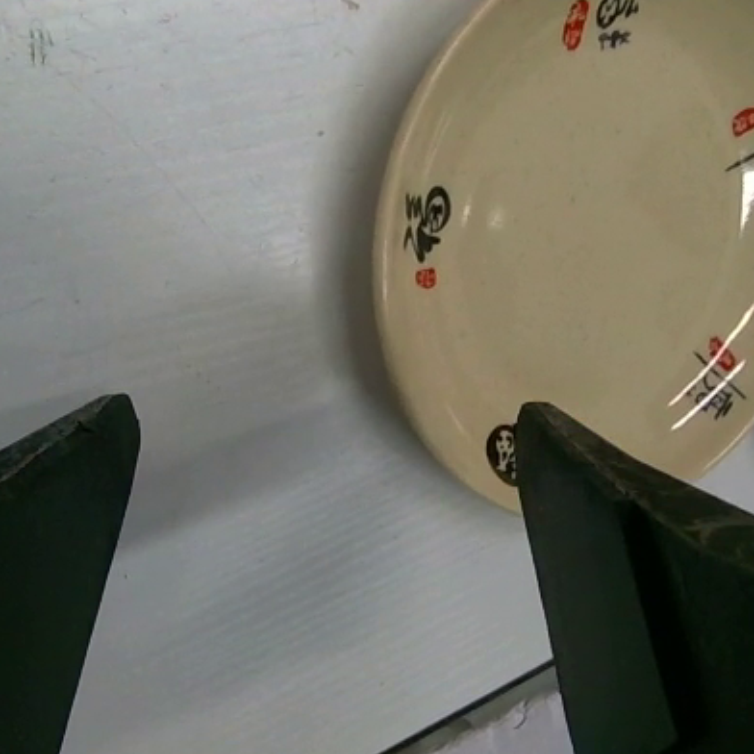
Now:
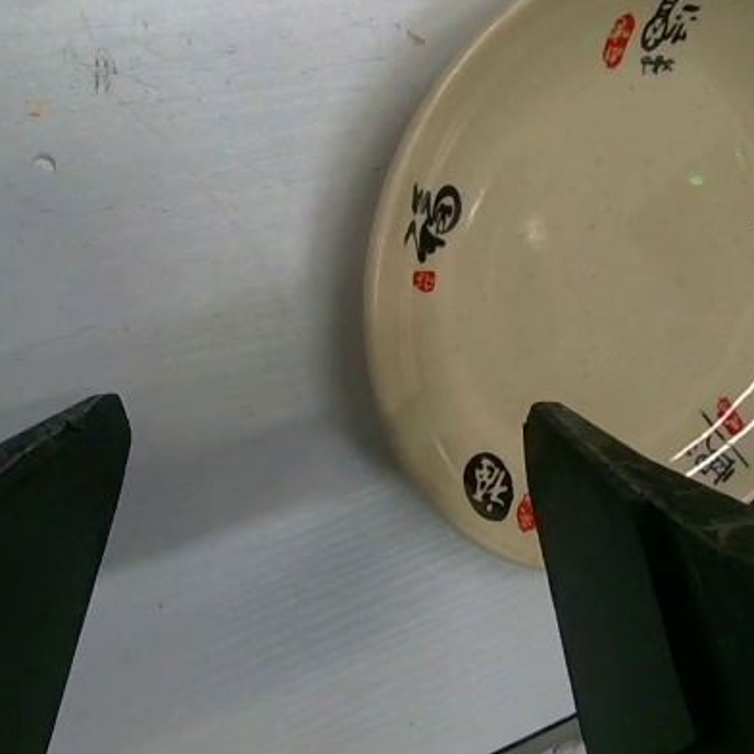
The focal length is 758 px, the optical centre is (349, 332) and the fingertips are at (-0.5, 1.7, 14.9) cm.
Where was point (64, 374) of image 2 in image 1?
[29, 354]
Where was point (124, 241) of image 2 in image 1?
[71, 212]
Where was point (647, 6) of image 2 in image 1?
out of view
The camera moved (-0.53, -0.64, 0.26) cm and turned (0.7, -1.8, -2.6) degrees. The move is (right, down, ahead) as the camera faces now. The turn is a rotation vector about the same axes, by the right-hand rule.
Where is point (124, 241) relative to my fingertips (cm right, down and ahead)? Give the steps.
Same point in image 1: (71, 212)
Lens distortion: small
With the camera's turn undone = (71, 212) rotated by (-0.7, 1.8, 2.6) degrees = (104, 211)
Parallax in y = 211 − 241 = -30 px
Pixels from centre = 211 − 332 = -121 px
Depth = (focal length × move down − pixels from centre × move ahead) ÷ parallax = (758 × (-0.64) − (-121) × 0.26) ÷ (-30) = (-485.12 − (-31.46)) ÷ (-30) = -453.66 ÷ (-30) = 15.1 cm
Right of the camera = (x − centre x) × depth ÷ focal length = (124 − 349) × 15.1 ÷ 758 = -4.5 cm
Down from the camera = (y − centre y) × depth ÷ focal length = (241 − 332) × 15.1 ÷ 758 = -1.8 cm
Offset = (right, down, depth) − fingertips = (-4.5, -1.8, 15.1) − (-0.5, 1.7, 14.9) = (-4.0, -3.5, 0.2) cm
Is that point where the fingertips would close? no
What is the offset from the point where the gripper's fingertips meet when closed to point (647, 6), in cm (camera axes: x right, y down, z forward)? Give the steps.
Same point in image 1: out of view, so can't triangulate
Depth by eye ≈ 17.3 cm
Right of the camera = (x − centre x) × depth ÷ focal length = (647 − 349) × 17.3 ÷ 758 = 6.8 cm
Down from the camera = (y − centre y) × depth ÷ focal length = (6 − 332) × 17.3 ÷ 758 = -7.4 cm
Offset = (right, down, depth) − fingertips = (6.8, -7.4, 17.3) − (-0.5, 1.7, 14.9) = (7.3, -9.1, 2.4) cm
Is that point where the fingertips would close? no
